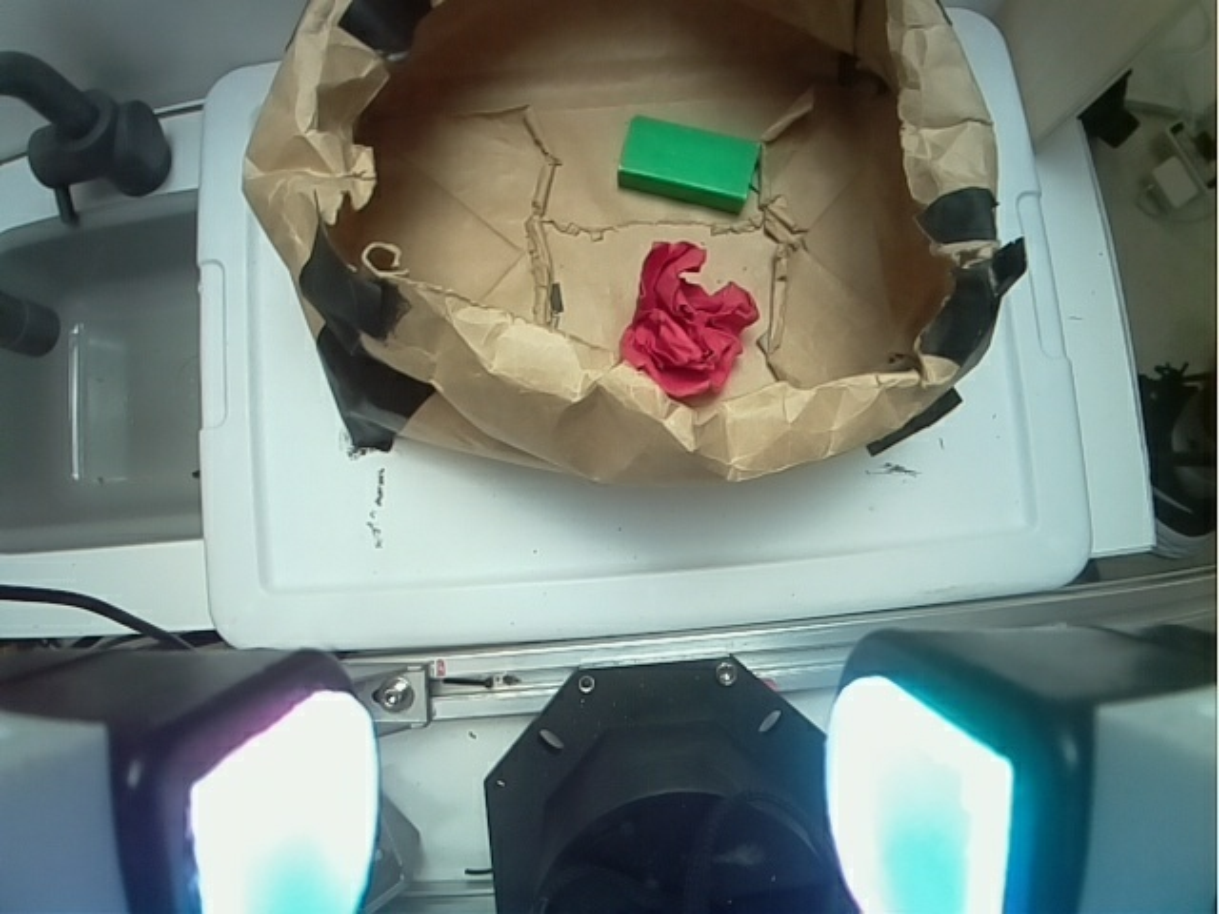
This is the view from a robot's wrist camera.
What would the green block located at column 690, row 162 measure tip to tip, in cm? 6.2cm
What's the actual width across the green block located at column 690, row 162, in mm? 34mm
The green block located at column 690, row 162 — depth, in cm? 28.4cm
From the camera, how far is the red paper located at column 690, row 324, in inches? 10.6in
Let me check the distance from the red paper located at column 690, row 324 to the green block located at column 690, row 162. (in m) 0.081m
